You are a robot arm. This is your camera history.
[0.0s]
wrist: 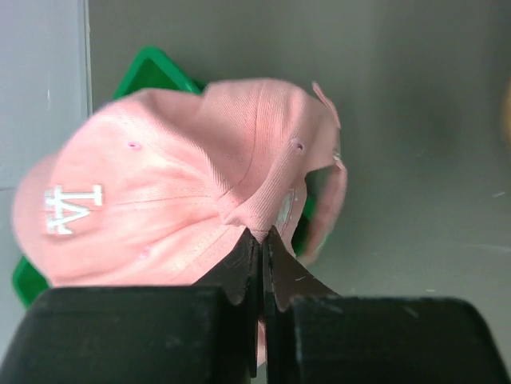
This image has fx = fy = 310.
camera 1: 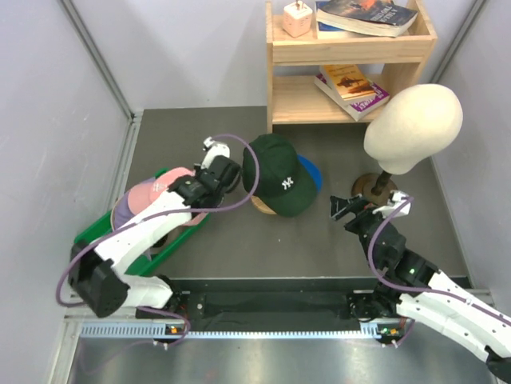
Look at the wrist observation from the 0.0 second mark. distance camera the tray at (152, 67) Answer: Around 30.5 centimeters
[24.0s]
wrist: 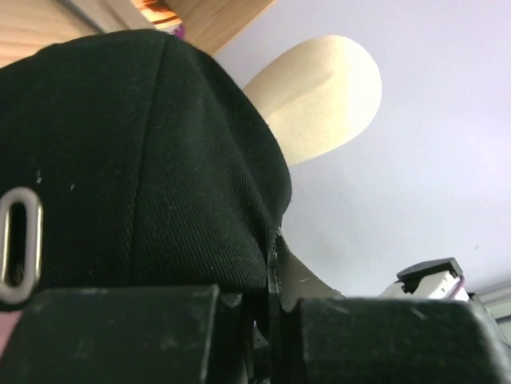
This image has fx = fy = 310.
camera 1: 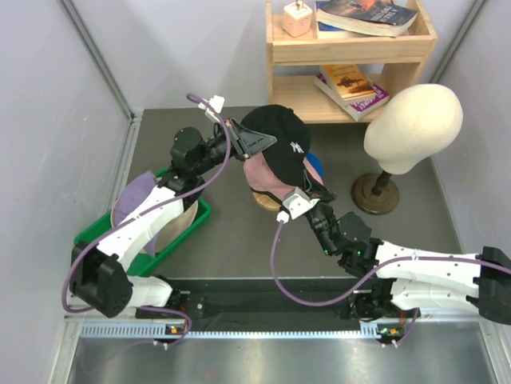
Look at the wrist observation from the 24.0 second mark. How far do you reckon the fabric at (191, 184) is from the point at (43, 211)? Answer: Around 3.7 centimeters
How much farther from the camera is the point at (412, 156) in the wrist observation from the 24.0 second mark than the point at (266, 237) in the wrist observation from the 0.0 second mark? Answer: 57.4 centimeters
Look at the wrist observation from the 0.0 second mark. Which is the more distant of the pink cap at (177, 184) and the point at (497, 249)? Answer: The point at (497, 249)
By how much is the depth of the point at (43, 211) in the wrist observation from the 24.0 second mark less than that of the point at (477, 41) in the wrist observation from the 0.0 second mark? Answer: 16.4 centimeters
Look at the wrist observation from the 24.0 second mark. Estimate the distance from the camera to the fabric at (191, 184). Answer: Around 8.2 centimeters
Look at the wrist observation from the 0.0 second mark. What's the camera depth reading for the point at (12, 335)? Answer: Around 42.0 centimeters
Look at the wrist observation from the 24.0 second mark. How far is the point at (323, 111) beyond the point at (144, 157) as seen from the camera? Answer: Around 29.5 centimeters
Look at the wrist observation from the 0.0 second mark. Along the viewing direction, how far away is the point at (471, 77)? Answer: Around 24.3 centimeters
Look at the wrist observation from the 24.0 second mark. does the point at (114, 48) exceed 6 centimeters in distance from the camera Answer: Yes
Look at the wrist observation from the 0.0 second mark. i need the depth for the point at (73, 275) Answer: Around 20.1 centimeters
